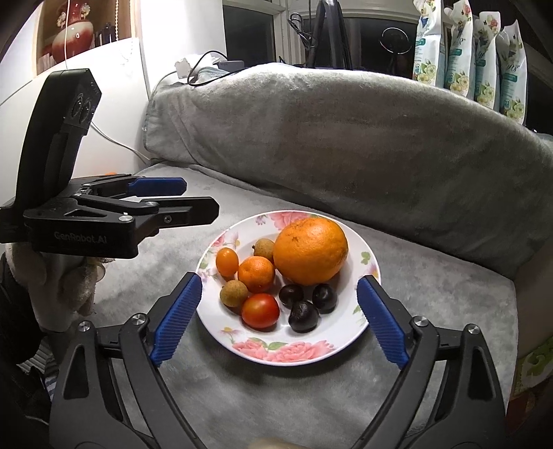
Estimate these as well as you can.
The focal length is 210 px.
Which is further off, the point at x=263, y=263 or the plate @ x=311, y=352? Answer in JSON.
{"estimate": "point at x=263, y=263"}
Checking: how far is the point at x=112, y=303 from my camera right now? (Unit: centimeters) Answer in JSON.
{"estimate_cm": 19.0}
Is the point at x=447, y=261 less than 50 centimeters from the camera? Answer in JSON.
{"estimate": true}
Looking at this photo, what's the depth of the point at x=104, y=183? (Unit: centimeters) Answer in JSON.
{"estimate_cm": 13.3}
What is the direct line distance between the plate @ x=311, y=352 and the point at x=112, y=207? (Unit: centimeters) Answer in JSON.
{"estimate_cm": 16.3}
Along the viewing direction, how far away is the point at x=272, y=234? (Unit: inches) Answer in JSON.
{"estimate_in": 9.9}
